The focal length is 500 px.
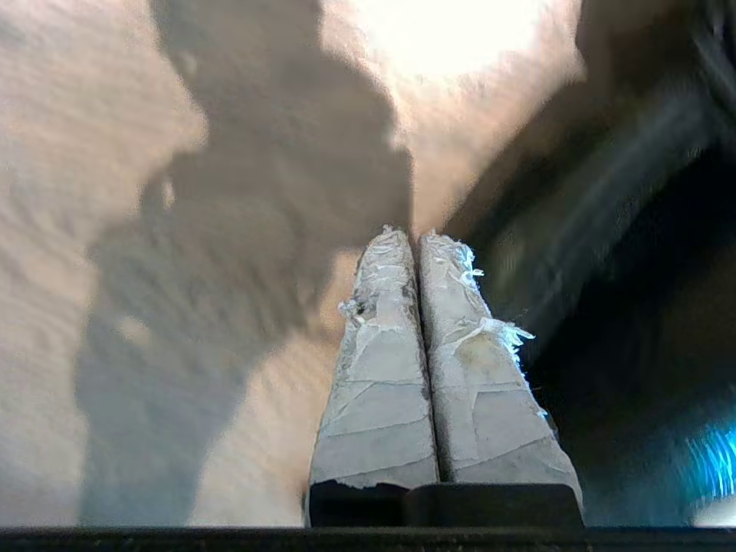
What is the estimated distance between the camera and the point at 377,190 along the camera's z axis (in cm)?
25.7

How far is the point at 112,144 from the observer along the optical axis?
24.1cm

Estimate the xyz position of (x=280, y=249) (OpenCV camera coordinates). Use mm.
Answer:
(-48, -14, 273)

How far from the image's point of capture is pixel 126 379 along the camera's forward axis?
1.031ft

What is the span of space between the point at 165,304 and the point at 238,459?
0.452 feet

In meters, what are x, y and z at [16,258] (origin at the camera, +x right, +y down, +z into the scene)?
(-0.191, -0.009, 0.269)

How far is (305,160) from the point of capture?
9.76 inches

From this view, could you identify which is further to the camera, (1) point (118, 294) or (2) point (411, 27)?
(1) point (118, 294)

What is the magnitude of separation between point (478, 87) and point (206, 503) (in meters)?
0.351

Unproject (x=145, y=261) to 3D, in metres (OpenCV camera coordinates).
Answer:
(-0.122, -0.008, 0.273)

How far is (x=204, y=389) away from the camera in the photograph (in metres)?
0.321

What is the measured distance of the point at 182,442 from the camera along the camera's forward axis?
34.5 centimetres

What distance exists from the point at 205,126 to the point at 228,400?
179 millimetres

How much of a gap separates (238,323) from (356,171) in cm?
11.7

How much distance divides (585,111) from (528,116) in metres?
0.028

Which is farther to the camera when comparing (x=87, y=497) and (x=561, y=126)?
(x=87, y=497)

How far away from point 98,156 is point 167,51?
0.063m

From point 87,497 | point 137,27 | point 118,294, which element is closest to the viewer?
point 137,27

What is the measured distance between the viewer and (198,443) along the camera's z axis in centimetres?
34.7

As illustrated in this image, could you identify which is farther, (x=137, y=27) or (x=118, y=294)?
(x=118, y=294)

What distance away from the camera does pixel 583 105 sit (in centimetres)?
24.0

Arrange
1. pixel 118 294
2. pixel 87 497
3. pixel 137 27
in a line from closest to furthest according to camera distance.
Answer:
pixel 137 27
pixel 118 294
pixel 87 497

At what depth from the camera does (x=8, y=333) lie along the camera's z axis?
0.294m
